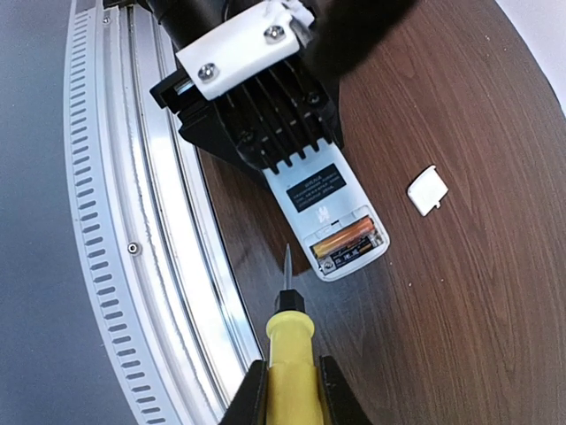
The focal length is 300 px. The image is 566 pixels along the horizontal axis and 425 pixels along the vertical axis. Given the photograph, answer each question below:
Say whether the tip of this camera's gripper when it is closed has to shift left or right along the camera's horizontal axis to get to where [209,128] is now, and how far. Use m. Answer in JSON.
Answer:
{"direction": "left", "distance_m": 0.044}

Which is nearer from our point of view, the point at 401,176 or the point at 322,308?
the point at 322,308

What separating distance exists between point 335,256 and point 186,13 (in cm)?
17.2

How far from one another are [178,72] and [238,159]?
64mm

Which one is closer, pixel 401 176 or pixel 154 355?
pixel 154 355

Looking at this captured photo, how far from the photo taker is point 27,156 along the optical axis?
22.1 cm

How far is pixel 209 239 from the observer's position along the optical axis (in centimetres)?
24.6

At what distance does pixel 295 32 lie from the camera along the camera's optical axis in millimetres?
86

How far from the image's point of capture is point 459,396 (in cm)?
25.7

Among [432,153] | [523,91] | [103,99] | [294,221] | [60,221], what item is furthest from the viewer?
[523,91]

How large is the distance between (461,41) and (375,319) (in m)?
0.440

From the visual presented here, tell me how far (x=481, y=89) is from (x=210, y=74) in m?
0.434

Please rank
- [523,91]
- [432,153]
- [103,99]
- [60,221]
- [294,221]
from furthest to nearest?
[523,91] > [432,153] > [103,99] > [60,221] > [294,221]

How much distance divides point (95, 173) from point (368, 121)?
0.901ft

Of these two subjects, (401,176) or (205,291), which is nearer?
(205,291)

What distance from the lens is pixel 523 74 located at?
40.4 cm

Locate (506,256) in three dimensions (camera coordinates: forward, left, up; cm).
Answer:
(30.4, -27.5, -5.7)

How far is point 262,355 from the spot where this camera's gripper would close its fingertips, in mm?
159

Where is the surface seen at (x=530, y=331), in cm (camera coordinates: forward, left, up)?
(29.3, -33.3, -16.5)

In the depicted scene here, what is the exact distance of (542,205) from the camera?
340 mm

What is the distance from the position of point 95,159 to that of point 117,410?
22.9cm

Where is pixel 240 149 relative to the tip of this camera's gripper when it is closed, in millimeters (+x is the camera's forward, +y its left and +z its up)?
(1, 17, 74)

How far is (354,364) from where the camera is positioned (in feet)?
0.806

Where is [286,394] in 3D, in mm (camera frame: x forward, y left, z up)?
(70, 0, -49)

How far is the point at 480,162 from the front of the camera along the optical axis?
0.324 meters

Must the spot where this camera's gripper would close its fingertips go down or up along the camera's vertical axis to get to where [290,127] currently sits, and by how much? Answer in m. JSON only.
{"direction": "up", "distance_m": 0.080}

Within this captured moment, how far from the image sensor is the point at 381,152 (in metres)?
0.295
